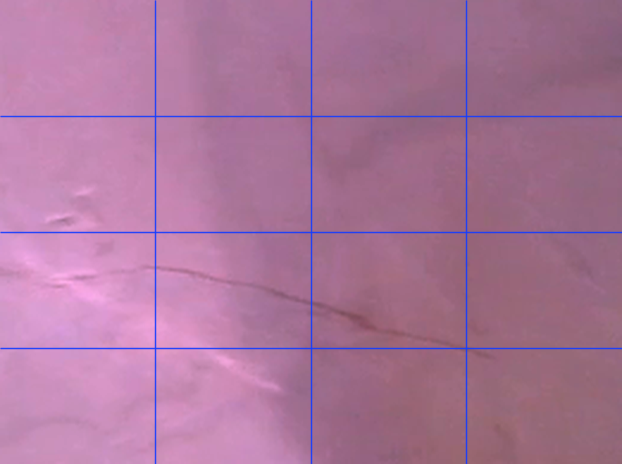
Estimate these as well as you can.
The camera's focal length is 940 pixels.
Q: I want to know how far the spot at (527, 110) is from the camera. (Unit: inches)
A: 3.5 inches
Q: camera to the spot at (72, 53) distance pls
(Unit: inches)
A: 4.1 inches
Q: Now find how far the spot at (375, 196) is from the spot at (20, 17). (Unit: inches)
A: 1.8 inches
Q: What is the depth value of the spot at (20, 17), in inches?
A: 4.1 inches
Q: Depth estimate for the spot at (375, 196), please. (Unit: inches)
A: 3.8 inches
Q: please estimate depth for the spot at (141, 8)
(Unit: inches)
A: 3.9 inches
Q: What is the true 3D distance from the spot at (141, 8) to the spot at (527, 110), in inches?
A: 1.7 inches
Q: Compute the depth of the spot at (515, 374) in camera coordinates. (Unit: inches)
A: 3.8 inches
